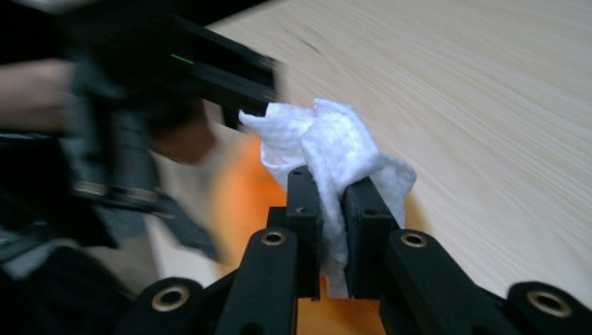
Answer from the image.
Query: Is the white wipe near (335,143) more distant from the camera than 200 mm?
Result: no
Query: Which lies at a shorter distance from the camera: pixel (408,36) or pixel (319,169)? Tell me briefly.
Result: For pixel (408,36) versus pixel (319,169), closer to the camera is pixel (319,169).
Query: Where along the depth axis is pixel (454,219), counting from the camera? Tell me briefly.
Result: Pixel (454,219) appears at a camera distance of 225 mm.
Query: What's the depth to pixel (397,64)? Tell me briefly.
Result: In camera coordinates, pixel (397,64) has a depth of 360 mm.
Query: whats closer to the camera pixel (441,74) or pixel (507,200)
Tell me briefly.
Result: Depth-wise, of pixel (441,74) and pixel (507,200), the nearer is pixel (507,200).
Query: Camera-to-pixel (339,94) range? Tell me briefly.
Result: The estimated depth of pixel (339,94) from the camera is 342 mm.
